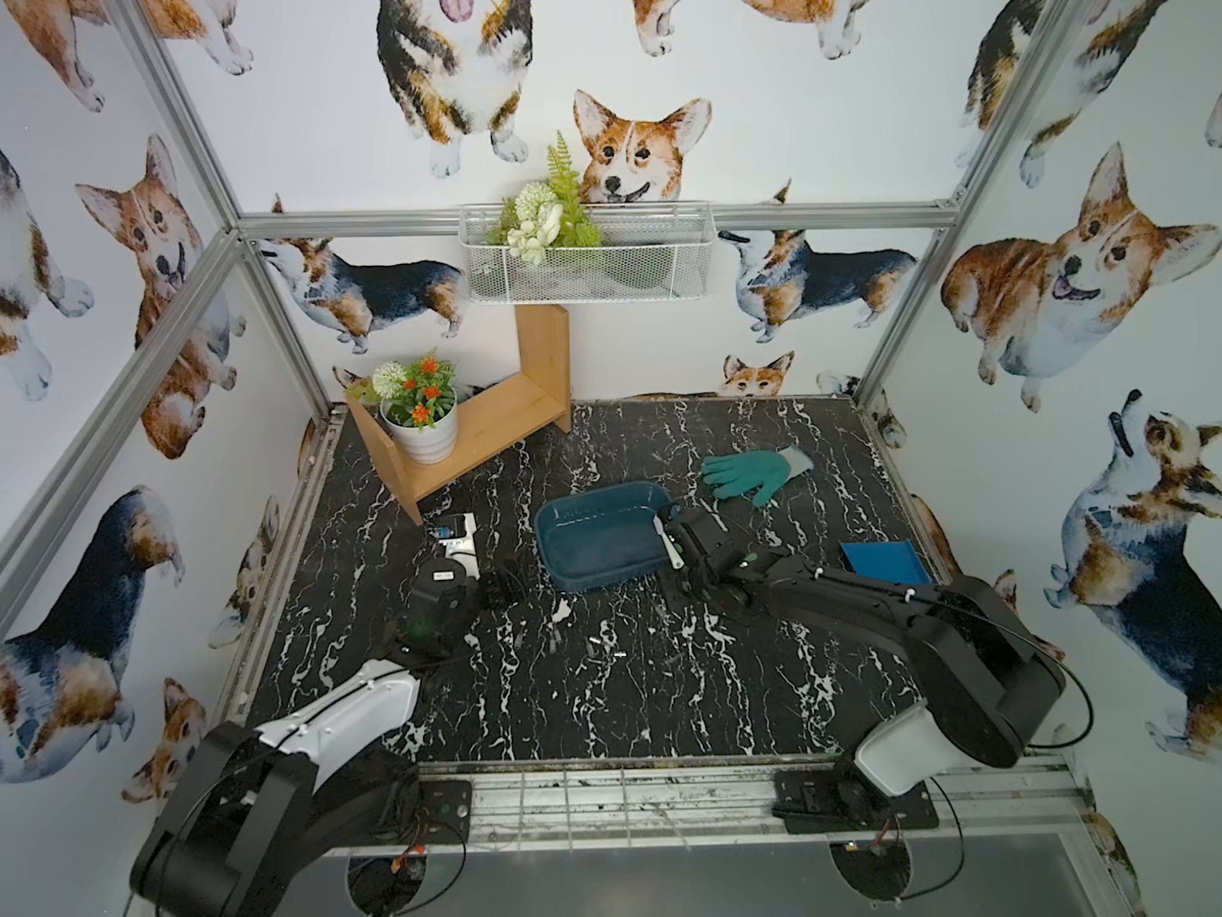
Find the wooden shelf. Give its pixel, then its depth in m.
(500, 413), 1.162 m
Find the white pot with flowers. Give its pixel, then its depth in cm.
(418, 400), 94.3 cm
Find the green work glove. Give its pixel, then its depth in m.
(766, 474), 1.101 m
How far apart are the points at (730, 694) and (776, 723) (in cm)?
7.1
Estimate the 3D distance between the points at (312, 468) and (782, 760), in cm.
100.6
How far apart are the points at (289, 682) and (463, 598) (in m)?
0.389
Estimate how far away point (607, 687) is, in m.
0.866
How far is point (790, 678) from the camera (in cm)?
86.6
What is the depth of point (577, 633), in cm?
91.5
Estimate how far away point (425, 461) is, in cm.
104.0
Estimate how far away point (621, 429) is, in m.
1.200
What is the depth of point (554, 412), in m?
1.139
